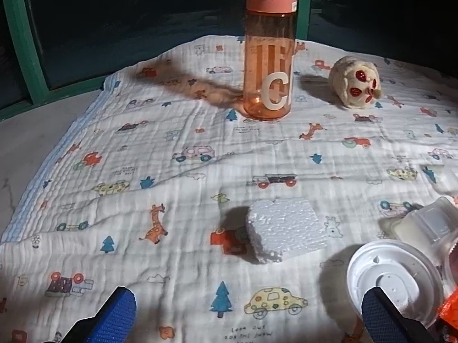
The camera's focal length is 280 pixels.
object width the foam chunk: 6.6 cm
camera range to the orange bottle: 32.2 cm
the foam chunk camera depth: 24.1 cm
estimated 3D distance, the foam chunk @ (284, 228) to the orange bottle @ (268, 47): 24.0 cm
